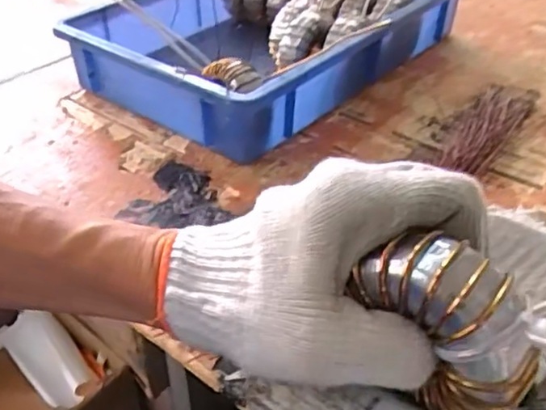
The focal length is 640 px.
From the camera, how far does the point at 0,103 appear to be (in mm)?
726

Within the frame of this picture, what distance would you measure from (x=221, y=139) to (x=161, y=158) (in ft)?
0.202

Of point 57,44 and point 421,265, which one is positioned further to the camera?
point 57,44

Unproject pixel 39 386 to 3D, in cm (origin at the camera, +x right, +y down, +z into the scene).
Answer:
(-36.5, 28.3, 96.6)

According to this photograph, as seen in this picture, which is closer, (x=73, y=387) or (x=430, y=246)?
(x=430, y=246)

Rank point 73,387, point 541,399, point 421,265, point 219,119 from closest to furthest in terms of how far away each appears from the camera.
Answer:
point 421,265, point 541,399, point 219,119, point 73,387

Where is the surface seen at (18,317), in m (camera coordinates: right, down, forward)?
(-0.437, 0.192, 1.057)

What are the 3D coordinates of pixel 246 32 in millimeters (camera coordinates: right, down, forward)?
(-37, -227, 840)

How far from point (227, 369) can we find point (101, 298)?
0.152m

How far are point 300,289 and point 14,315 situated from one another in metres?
0.957

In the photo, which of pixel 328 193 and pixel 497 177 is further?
pixel 497 177

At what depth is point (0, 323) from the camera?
3.497 ft

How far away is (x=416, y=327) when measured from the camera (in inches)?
9.09

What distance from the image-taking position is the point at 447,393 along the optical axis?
23.7 centimetres

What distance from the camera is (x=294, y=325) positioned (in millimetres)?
237

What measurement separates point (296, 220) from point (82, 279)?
106mm

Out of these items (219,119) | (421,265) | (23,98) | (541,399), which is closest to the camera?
(421,265)

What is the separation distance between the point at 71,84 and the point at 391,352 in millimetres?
607

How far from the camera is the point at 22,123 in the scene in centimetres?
68.8

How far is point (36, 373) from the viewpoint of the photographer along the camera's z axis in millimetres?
983

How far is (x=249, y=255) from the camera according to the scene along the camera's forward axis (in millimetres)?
259

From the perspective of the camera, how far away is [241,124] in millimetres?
565

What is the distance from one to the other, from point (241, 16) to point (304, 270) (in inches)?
26.49
